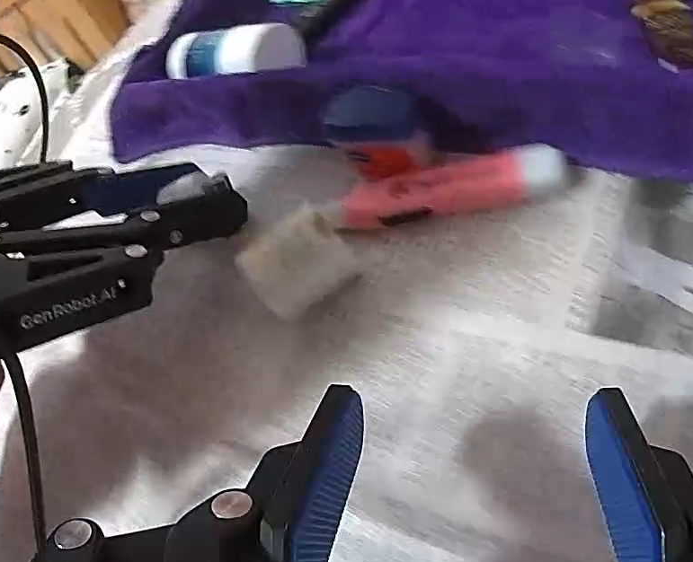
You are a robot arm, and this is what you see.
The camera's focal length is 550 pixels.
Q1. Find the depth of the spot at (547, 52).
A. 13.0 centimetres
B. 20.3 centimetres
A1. B

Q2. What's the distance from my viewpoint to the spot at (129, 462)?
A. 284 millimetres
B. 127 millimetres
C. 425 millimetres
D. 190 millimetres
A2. D

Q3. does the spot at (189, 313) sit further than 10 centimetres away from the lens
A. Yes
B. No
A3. A

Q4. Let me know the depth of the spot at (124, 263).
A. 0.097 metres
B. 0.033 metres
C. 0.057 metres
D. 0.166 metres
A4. D

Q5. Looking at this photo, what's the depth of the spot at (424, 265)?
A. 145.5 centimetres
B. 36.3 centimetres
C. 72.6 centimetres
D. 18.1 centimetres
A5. D

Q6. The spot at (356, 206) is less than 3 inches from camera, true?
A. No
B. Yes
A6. A

